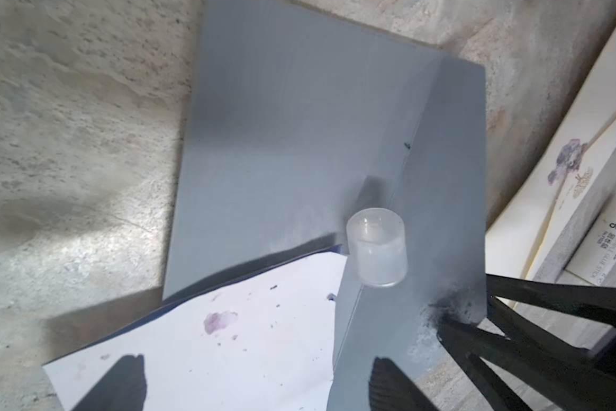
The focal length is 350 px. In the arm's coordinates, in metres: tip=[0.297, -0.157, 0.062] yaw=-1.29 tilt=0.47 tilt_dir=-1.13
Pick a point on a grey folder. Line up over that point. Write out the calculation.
Grey folder: pixel (337, 117)
Where the gripper would land: (191, 258)
Gap right in the image ≈ 0.065 m
Gap up in the image ≈ 0.046 m
Image right, in the arm's axes = (cos(yaw), sin(yaw)) = (cos(-1.29), sin(-1.29)) = (0.277, -0.961)
Image up, in the arm's axes = (-sin(yaw), cos(yaw)) = (0.961, 0.277)
Move = gap right × image right + gap up × image up = 0.065 × (0.277, -0.961) + 0.046 × (0.961, 0.277) = (0.062, -0.050) m
Target = tip + move = (0.297, -0.157) + (0.062, -0.050) = (0.359, -0.207) m
Length of the move = √(0.062² + (-0.050)²) = 0.080 m
Already lined up (within 0.02 m)? 0.080 ≥ 0.02, so no
